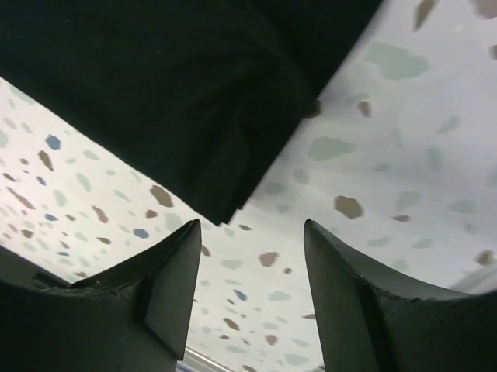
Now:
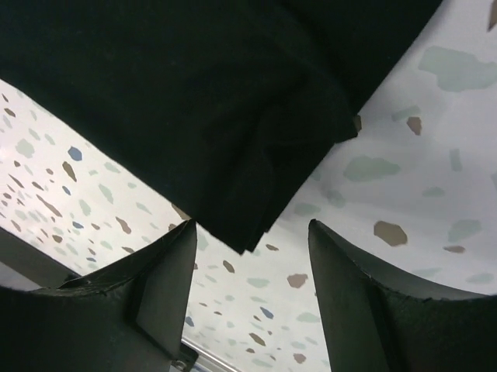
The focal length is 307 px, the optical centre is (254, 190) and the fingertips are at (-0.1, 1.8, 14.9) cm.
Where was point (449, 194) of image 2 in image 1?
[394, 169]
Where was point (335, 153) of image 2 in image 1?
[300, 136]
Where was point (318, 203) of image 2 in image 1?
[286, 181]
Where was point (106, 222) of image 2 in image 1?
[81, 212]
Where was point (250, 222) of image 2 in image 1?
[224, 198]
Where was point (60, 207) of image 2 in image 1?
[32, 199]
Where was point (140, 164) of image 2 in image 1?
[126, 145]
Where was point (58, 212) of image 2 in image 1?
[30, 205]
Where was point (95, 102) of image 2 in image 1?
[79, 91]
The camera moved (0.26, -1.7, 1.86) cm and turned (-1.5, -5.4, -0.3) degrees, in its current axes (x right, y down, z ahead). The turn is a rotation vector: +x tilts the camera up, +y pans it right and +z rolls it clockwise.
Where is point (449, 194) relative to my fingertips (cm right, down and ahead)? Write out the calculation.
Match in image 1: (394, 169)
Lens distortion: small
Corrected for the turn = (394, 169) rotated by (1.5, 5.4, 0.3) degrees = (431, 161)
Shift in y = 161 - 194 = -33 px
Pixels from centre = 161 - 190 = -29 px
Depth = (focal length × move down - pixels from centre × move ahead) / shift = (307 × (-1.7) - (-29) × 1.86) / (-33) = (-521.9 - (-53.94)) / (-33) = -467.96 / (-33) = 14.2 cm
Right of the camera = (x - centre x) × depth / focal length = (449 - 254) × 14.2 / 307 = 9.0 cm
Down from the camera = (y - centre y) × depth / focal length = (194 - 190) × 14.2 / 307 = 0.2 cm
From the fingertips = (right, down, depth) - fingertips = (9.0, 0.2, 14.2) - (-0.1, 1.8, 14.9) = (9.1, -1.6, -0.7) cm
Between the fingers? no
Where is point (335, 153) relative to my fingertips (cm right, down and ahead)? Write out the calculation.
Match in image 1: (300, 136)
Lens distortion: small
Corrected for the turn = (300, 136) rotated by (1.5, 5.4, 0.3) degrees = (331, 127)
Shift in y = 127 - 153 = -26 px
Pixels from centre = 127 - 190 = -63 px
Depth = (focal length × move down - pixels from centre × move ahead) / shift = (307 × (-1.7) - (-63) × 1.86) / (-26) = (-521.9 - (-117.18)) / (-26) = -404.72 / (-26) = 15.6 cm
Right of the camera = (x - centre x) × depth / focal length = (335 - 254) × 15.6 / 307 = 4.1 cm
Down from the camera = (y - centre y) × depth / focal length = (153 - 190) × 15.6 / 307 = -1.9 cm
From the fingertips = (right, down, depth) - fingertips = (4.1, -1.9, 15.6) - (-0.1, 1.8, 14.9) = (4.2, -3.7, 0.7) cm
Between the fingers? no
